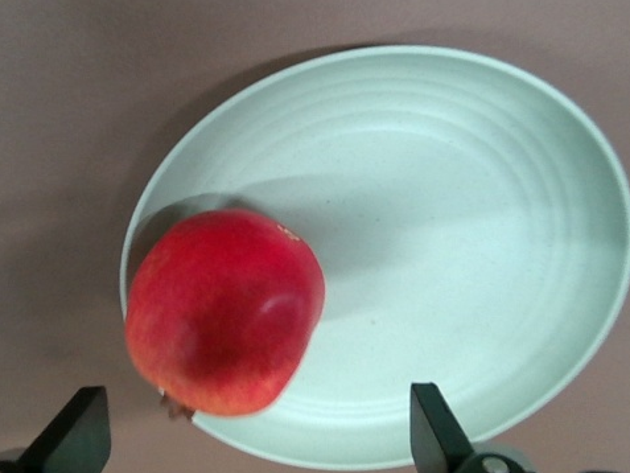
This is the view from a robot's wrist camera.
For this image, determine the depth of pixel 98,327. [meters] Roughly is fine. 0.26 m
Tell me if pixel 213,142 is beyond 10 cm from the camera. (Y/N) Y
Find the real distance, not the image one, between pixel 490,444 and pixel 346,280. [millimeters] 152 mm
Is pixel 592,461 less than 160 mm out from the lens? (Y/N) N
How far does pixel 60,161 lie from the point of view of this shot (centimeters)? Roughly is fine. 21 cm
